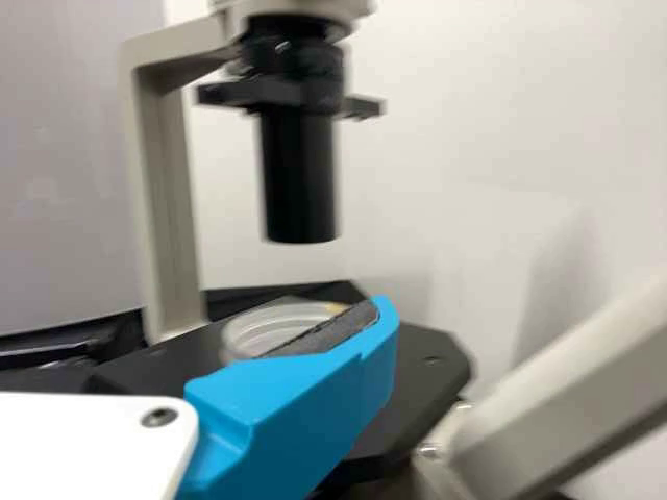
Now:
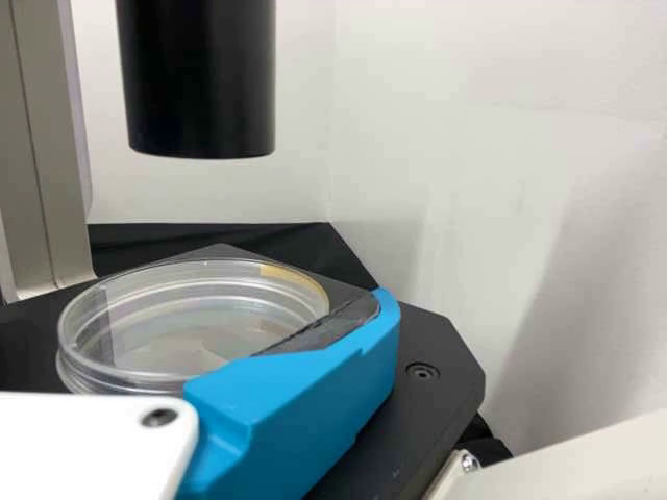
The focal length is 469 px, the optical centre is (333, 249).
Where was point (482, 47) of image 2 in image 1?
[455, 164]
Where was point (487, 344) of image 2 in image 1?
[487, 392]
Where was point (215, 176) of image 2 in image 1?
[246, 273]
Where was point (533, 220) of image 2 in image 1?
[507, 285]
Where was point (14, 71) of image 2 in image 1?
[168, 201]
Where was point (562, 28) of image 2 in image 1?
[507, 151]
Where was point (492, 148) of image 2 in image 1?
[471, 235]
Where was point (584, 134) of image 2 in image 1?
[531, 221]
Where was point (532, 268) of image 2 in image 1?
[511, 322]
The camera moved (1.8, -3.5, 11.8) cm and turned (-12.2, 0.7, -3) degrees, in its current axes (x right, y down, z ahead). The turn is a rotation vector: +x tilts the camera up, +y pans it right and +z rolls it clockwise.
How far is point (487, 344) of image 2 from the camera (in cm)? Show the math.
Same point in image 1: (487, 392)
Lens distortion: small
With the camera's turn undone = (487, 392) rotated by (12.2, -0.7, 3) degrees = (470, 295)
Shift in y = 295 - 344 = -49 px
Pixels from centre = 295 - 249 = 46 px
Depth = (focal length * move down - pixels from centre * move ahead) / shift = (469 * (-3.5) - 46 * 11.8) / (-49) = (-1641.5 - 542.8) / (-49) = -2184.3 / (-49) = 44.6 cm
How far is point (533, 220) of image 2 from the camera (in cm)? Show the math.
Same point in image 1: (507, 285)
Lens distortion: small
With the camera's turn undone = (507, 285) rotated by (12.2, -0.7, 3) degrees = (502, 194)
Shift in x = 502 - 533 = -31 px
Pixels from centre = 502 - 333 = 169 px
Depth = (focal length * move right - pixels from centre * move ahead) / shift = (469 * 1.8 - 169 * 11.8) / (-31) = (844.2 - 1994.2) / (-31) = -1150 / (-31) = 37.1 cm
